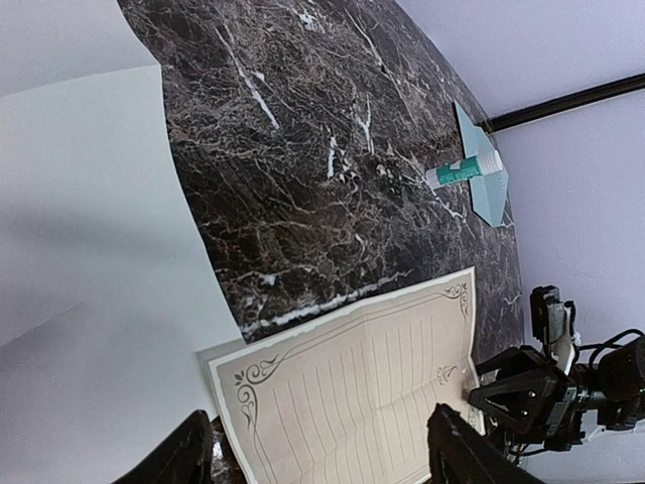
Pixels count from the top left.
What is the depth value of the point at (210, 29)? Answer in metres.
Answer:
Estimated at 0.193 m.
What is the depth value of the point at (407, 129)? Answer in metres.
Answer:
Estimated at 0.375 m.
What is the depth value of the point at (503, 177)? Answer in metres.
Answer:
Estimated at 0.598 m.
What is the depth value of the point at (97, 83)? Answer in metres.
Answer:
Estimated at 0.136 m.
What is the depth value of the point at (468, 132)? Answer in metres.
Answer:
Estimated at 0.571 m.
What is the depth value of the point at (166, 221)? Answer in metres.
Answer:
Estimated at 0.151 m.
